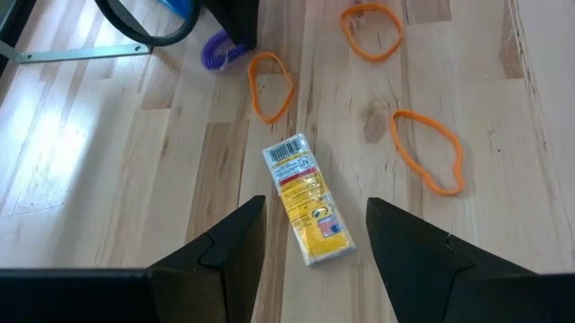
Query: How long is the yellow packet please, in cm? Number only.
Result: 9.5
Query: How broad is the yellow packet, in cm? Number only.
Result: 3.5
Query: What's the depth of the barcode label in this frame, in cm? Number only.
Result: 23.2
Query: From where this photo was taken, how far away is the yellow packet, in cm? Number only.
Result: 20.4
